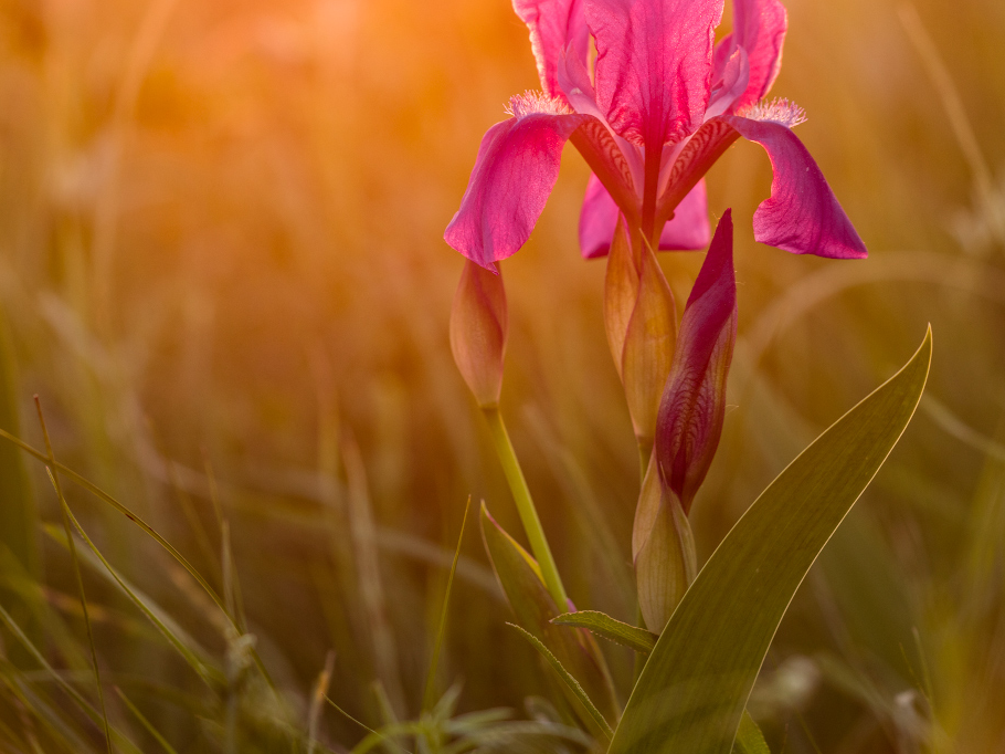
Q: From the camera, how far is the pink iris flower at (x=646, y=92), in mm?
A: The pink iris flower at (x=646, y=92) sits about 199 millimetres away.
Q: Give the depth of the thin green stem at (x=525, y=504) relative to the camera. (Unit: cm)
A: Its depth is about 20 centimetres.
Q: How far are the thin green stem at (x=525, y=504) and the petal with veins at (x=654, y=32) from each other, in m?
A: approx 0.07 metres
